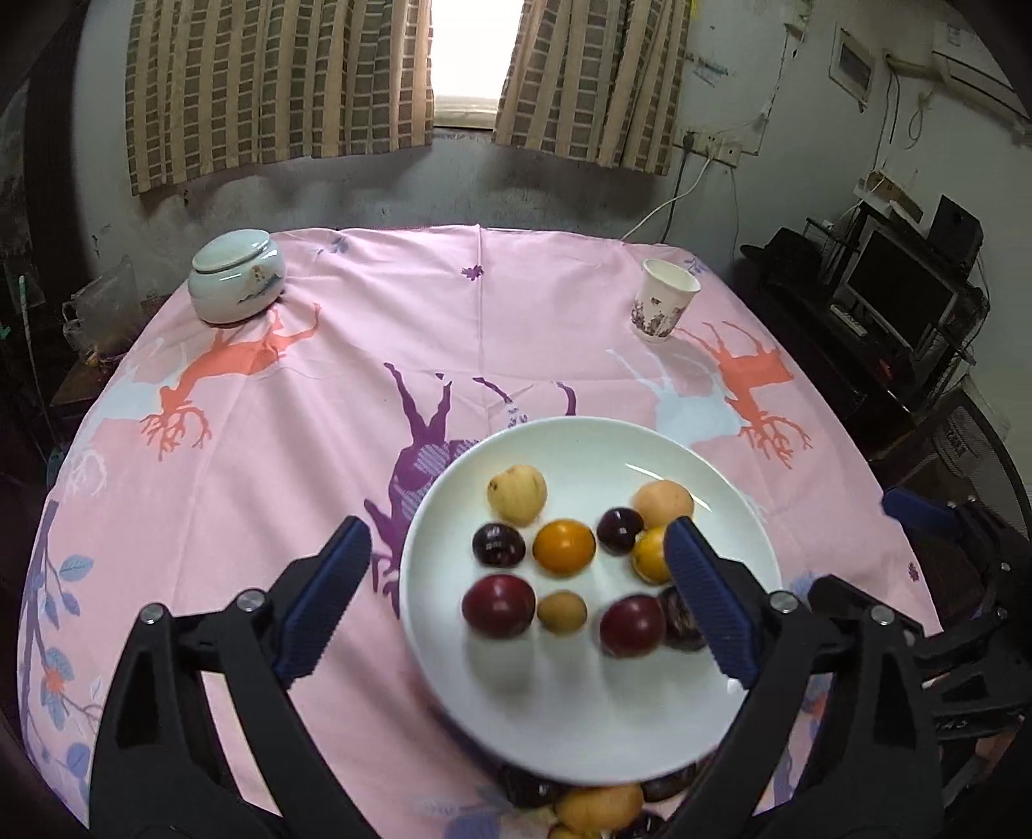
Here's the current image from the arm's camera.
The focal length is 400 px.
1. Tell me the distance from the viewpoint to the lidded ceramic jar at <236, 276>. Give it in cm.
35.4 cm
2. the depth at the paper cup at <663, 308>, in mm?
419 mm
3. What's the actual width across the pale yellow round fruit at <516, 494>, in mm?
39 mm
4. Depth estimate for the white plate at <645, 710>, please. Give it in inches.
7.1 in
